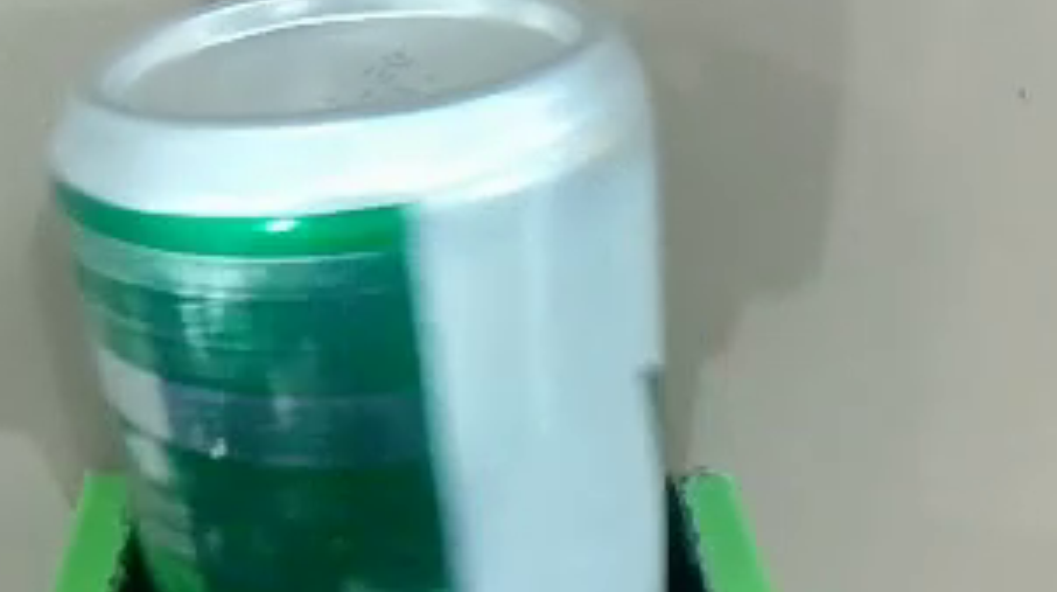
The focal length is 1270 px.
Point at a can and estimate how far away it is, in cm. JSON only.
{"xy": [362, 208], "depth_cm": 9.3}
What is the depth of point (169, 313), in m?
0.099
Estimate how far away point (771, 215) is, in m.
0.140
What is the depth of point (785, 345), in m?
0.147
